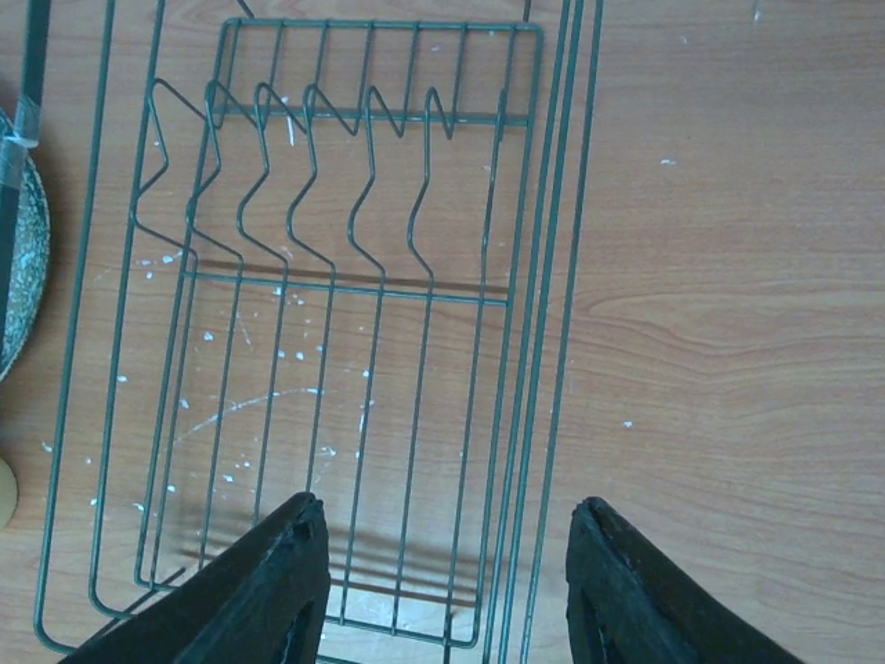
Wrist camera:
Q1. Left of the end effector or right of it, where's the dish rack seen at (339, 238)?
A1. left

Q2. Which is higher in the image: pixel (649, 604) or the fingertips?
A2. the fingertips

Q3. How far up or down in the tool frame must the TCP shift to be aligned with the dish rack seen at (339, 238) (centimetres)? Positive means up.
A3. -3.4

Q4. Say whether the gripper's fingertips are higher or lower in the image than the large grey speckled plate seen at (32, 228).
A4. lower

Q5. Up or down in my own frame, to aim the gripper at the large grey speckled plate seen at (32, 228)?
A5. down

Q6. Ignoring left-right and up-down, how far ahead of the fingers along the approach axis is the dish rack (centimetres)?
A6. 25.7

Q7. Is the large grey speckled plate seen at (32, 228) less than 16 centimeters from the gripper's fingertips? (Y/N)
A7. N

